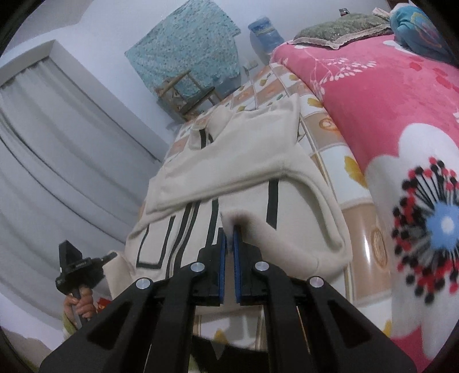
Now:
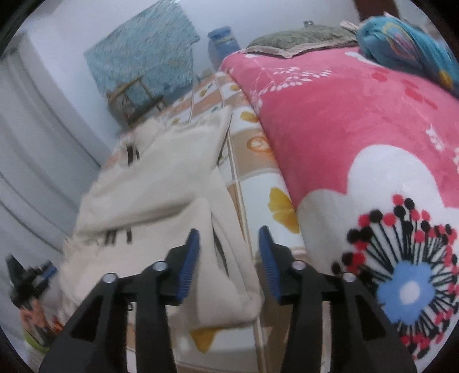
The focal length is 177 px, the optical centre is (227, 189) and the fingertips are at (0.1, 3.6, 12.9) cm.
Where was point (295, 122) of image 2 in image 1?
[355, 106]
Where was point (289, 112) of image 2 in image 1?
[349, 98]
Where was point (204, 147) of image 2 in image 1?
[283, 126]
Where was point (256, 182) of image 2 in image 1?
[332, 152]
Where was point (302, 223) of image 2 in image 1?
[368, 181]
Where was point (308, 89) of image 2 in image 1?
[361, 79]
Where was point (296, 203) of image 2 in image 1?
[363, 168]
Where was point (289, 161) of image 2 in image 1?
[354, 136]
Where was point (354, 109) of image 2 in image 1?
[398, 96]
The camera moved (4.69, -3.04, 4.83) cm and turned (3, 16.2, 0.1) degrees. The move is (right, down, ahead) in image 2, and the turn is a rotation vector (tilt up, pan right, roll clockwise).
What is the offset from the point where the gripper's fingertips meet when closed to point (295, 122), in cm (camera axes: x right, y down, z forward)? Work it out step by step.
Same point in image 1: (355, 106)
Lens distortion: too large to triangulate
Estimated depth ≈ 19.1 cm
Right of the camera ≈ 8.2 cm
Down from the camera ≈ -8.2 cm
From the fingertips = (right, down, depth) − fingertips = (8.2, -8.2, 19.1) − (0.1, 3.6, 12.9) = (8.1, -11.8, 6.2) cm
Is that point where the fingertips would close? no
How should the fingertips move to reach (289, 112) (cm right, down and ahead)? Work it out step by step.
Same point in image 1: (349, 98)
Lens distortion: too large to triangulate
Estimated depth ≈ 20.8 cm
Right of the camera ≈ 8.2 cm
Down from the camera ≈ -10.3 cm
From the fingertips = (right, down, depth) − fingertips = (8.2, -10.3, 20.8) − (0.1, 3.6, 12.9) = (8.1, -13.9, 7.9) cm
Is that point where the fingertips would close? no
